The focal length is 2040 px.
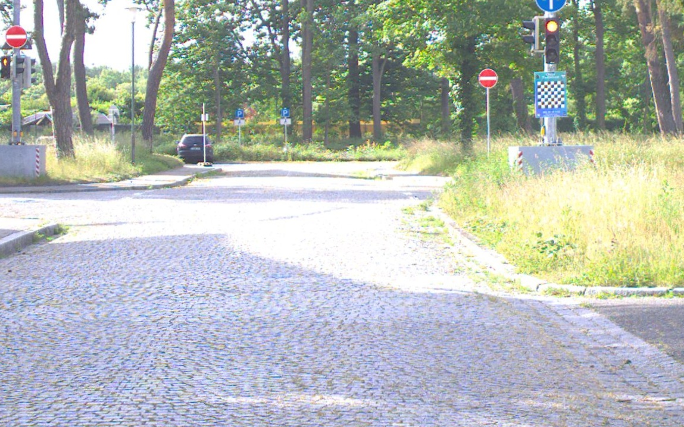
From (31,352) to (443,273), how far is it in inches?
338

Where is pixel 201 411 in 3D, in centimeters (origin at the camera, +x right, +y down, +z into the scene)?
(-74, 104, 1081)

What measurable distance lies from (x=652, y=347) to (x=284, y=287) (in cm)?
511

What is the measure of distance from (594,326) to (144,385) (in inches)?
215

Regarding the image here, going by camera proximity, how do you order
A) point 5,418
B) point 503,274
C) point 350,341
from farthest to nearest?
1. point 503,274
2. point 350,341
3. point 5,418

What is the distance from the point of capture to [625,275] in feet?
63.7

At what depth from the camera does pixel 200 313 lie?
53.7 feet

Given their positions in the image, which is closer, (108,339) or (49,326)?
(108,339)

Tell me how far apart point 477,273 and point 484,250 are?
15.3 ft

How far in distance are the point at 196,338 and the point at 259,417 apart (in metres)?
3.88

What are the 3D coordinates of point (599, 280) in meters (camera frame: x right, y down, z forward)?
(2.48, 0.65, 19.62)

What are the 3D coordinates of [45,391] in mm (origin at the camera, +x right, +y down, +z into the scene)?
(-1689, 1010, 11675)

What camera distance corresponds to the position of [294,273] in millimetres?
20755

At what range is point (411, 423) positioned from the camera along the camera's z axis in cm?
1053

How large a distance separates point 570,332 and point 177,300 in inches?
152

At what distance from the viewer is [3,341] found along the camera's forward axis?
47.7 feet

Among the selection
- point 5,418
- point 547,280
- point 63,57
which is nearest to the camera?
point 5,418

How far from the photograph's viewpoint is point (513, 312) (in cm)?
1686

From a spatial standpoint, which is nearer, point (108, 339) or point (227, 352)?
point (227, 352)

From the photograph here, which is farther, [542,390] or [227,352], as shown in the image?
[227,352]

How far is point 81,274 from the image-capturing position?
2116cm

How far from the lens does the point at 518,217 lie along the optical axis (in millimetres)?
27835

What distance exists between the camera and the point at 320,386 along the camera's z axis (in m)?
11.7
